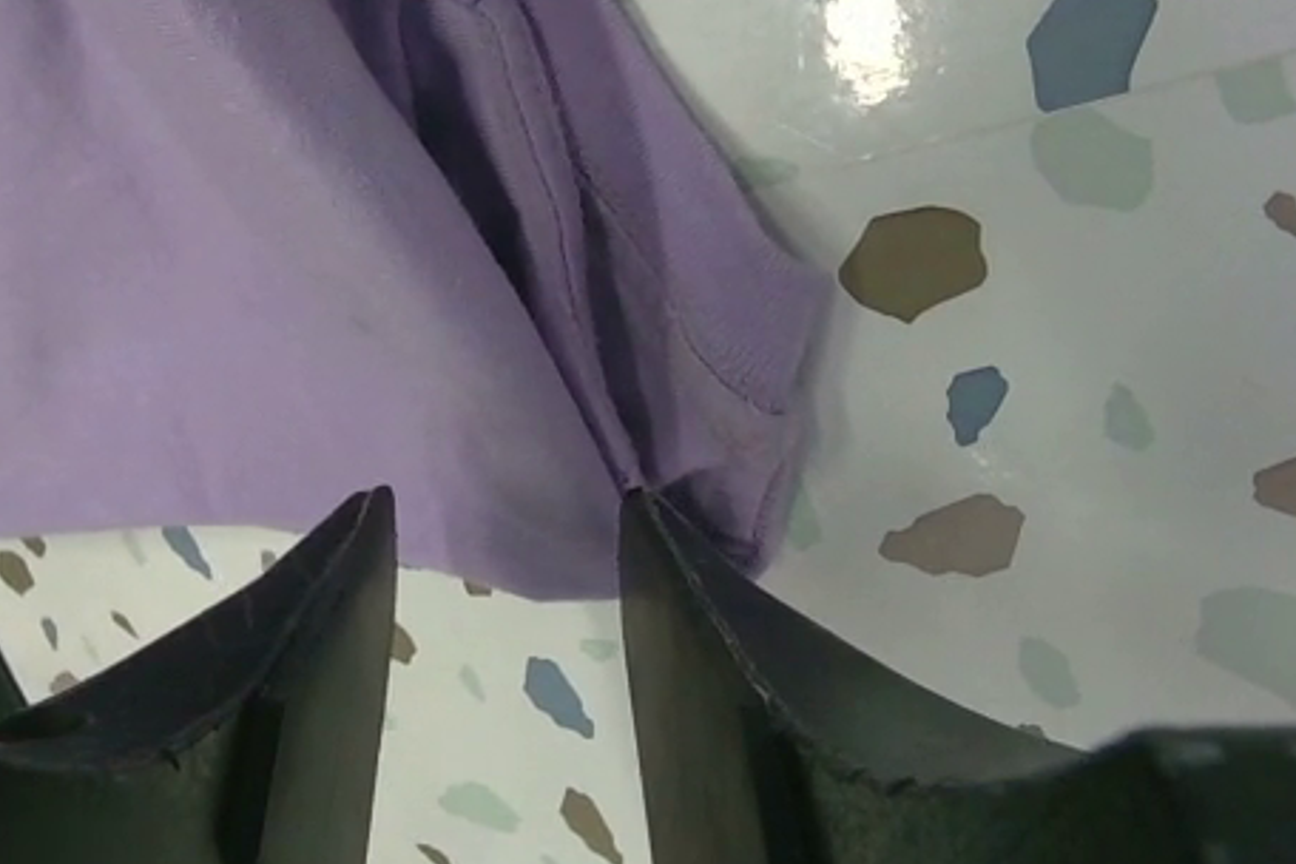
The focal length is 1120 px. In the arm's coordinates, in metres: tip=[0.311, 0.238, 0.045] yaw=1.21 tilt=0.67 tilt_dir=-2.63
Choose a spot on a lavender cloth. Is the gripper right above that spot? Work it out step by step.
Lavender cloth: pixel (186, 137)
Going straight down, the gripper lands at: (542, 483)
Error right in the picture ~ -0.048 m
Error up in the picture ~ 0.046 m
Picture right, in the arm's axes = (cos(yaw), sin(yaw)) = (cos(1.21), sin(1.21)) = (0.353, 0.936)
Picture up, in the arm's axes = (-sin(yaw), cos(yaw)) = (-0.936, 0.353)
Move = error right * picture right + error up * picture up = -0.048 * (0.353, 0.936) + 0.046 * (-0.936, 0.353) = (-0.060, -0.029) m
New position = tip + move = (0.311, 0.238) + (-0.060, -0.029) = (0.251, 0.209) m
Length of the move = sqrt((-0.060)**2 + (-0.029)**2) = 0.067 m
Lined up (within 0.02 m)? 0.067 >= 0.02, so no
